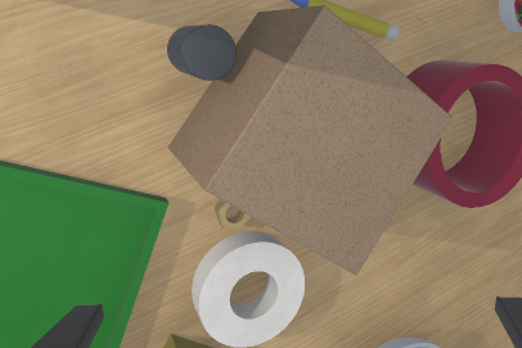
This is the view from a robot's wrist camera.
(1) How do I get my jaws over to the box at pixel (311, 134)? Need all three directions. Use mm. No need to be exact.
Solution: 7 millimetres right, 8 millimetres up and 107 millimetres forward
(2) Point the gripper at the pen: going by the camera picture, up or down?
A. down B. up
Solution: B
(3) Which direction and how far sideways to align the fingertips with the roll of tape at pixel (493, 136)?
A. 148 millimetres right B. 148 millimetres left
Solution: A
